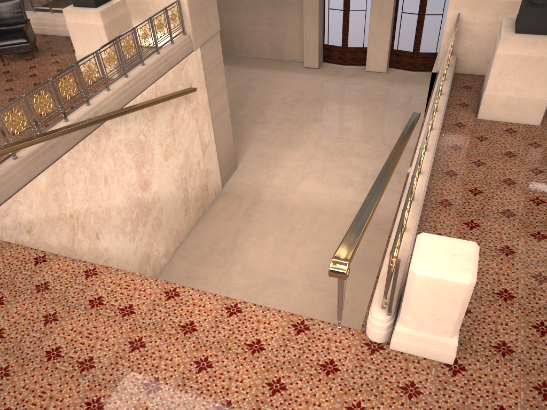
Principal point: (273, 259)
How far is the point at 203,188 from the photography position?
933 cm

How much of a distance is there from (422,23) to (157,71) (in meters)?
9.00

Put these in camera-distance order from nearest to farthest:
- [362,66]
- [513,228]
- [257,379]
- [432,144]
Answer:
[257,379] → [513,228] → [432,144] → [362,66]

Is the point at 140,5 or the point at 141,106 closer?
the point at 141,106

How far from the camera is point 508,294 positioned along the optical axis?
3732 millimetres

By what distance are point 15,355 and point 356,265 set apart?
5827 mm

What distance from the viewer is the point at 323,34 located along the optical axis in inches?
558

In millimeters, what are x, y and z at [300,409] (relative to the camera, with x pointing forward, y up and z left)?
(3124, -1001, -179)

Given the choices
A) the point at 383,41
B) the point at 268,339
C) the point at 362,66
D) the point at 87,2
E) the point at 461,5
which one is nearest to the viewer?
the point at 268,339

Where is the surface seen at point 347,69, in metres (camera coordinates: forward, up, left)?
(14.34, 5.79, -2.26)

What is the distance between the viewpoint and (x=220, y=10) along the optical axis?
585 inches

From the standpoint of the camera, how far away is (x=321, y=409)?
10.2 ft

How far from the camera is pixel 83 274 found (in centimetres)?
418

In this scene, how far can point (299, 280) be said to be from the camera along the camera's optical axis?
26.5 feet

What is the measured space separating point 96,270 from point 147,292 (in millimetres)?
597

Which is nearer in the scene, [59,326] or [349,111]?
[59,326]

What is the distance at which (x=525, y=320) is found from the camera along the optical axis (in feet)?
11.6

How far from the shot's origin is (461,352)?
337 cm

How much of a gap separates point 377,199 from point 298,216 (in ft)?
18.0

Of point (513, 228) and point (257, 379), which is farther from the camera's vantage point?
point (513, 228)

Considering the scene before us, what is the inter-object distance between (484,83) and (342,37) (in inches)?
364

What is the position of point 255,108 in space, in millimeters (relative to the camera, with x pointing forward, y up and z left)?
(12798, 4091, 487)

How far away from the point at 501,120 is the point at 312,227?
13.4 feet
